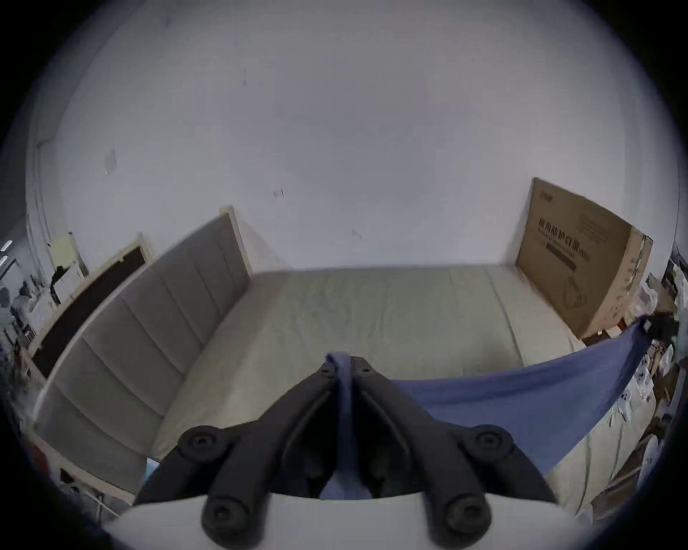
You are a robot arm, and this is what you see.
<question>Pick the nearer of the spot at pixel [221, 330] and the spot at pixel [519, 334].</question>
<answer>The spot at pixel [519, 334].</answer>
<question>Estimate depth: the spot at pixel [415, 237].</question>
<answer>0.900 metres.</answer>
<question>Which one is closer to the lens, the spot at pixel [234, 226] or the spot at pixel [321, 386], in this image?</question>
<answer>The spot at pixel [321, 386].</answer>
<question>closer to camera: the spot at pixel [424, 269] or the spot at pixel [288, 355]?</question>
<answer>The spot at pixel [288, 355].</answer>
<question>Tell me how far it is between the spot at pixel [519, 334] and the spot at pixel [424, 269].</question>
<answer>0.525 metres.</answer>
